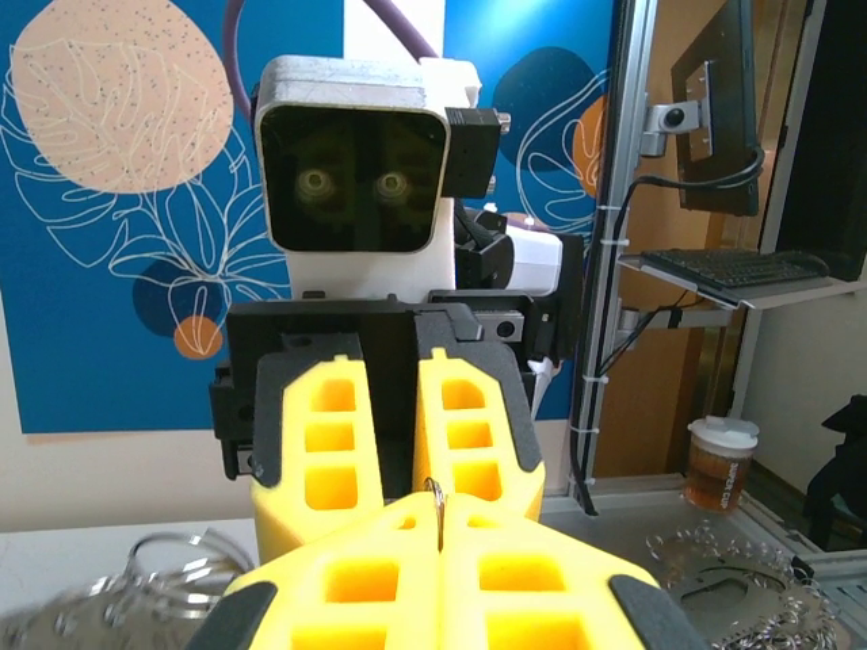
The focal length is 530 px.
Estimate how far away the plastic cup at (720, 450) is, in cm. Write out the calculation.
Actual size ≈ 14.5 cm
Opposite edges: (712, 509), (725, 417)
Size in pixels = √((725 − 712)² + (509 − 417)²) = 93 px
Distance from the camera = focal length × actual size / size in pixels = 530 × 14.5 / 93 = 82.6 cm
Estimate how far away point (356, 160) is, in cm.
12.6
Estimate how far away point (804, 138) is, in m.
2.245
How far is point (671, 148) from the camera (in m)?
0.870
